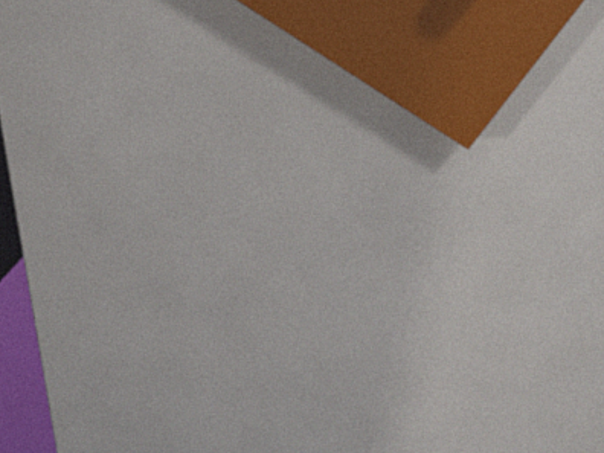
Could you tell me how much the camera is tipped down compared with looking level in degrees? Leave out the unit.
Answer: 61
